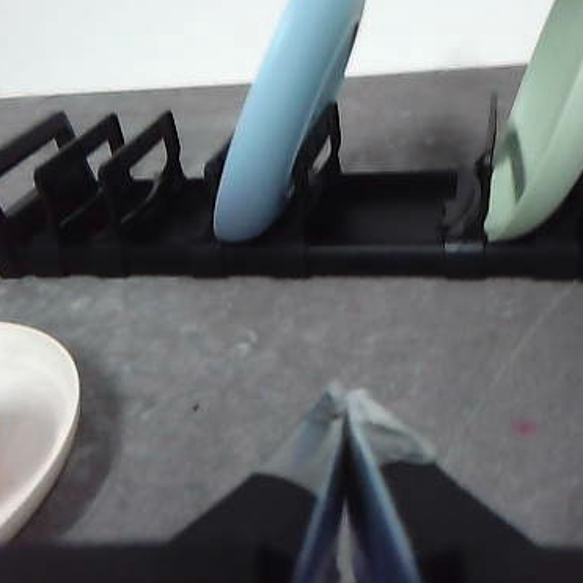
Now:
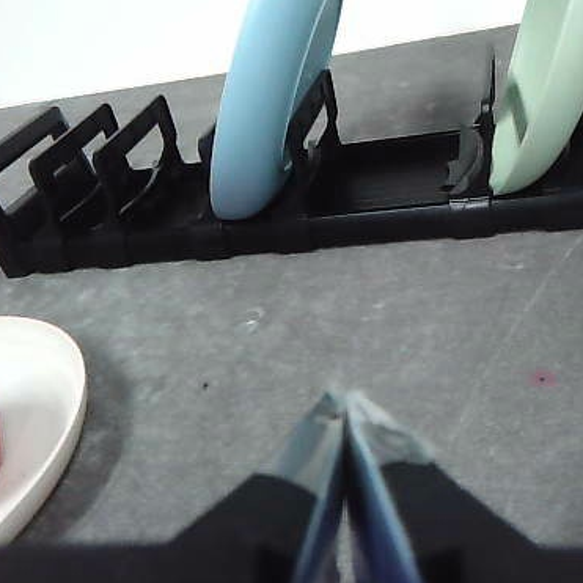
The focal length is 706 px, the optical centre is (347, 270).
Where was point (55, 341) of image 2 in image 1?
[50, 352]
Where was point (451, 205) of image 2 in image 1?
[446, 246]
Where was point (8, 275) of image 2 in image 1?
[2, 276]
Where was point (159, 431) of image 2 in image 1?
[148, 449]
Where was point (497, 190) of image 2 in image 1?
[492, 237]
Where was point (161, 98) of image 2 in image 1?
[168, 113]
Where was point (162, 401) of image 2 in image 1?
[152, 419]
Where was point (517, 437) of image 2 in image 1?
[497, 485]
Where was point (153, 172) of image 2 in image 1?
[154, 184]
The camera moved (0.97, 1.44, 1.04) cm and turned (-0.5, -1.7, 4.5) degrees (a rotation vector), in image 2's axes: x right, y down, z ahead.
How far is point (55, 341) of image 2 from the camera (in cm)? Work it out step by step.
Match in image 1: (50, 352)
Lens distortion: small
With the camera's turn undone = (50, 352) rotated by (0.5, 1.7, -4.5) degrees = (82, 367)
Parallax in x = 82 − 55 = 27 px
Pixels from centre = 82 − 347 = -265 px
Depth = (focal length × move right − pixels from centre × move ahead) / parallax = (706 × 0.97 − (-265) × 1.04) / 27 = (684.82 − (-275.6)) / 27 = 960.42 / 27 = 35.6 cm
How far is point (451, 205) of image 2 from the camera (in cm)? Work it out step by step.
Match in image 1: (446, 246)
Lens distortion: small
With the camera's turn undone = (446, 246) rotated by (0.5, 1.7, -4.5) degrees = (465, 231)
Parallax in y = 231 − 205 = 26 px
Pixels from centre = 231 − 270 = -39 px
Depth = (focal length × move down − pixels from centre × move ahead) / parallax = (706 × 1.44 − (-39) × 1.04) / 26 = (1016.64 − (-40.56)) / 26 = 1057.2 / 26 = 40.7 cm
